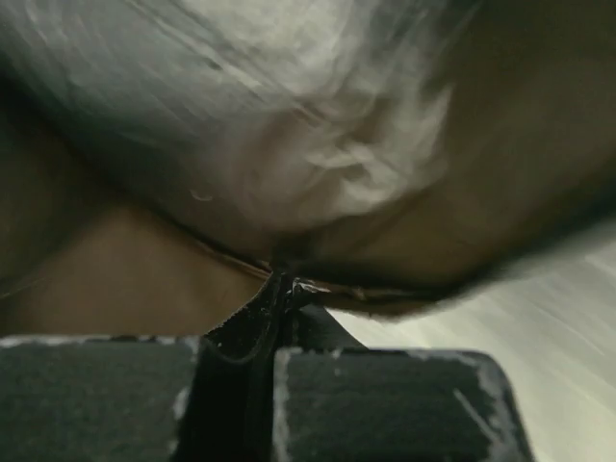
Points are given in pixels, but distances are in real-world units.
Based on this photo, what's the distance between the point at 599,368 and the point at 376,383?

roughly 33.3 centimetres

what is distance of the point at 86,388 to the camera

roughly 3.2 centimetres

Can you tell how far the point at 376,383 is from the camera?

roughly 3.2 centimetres

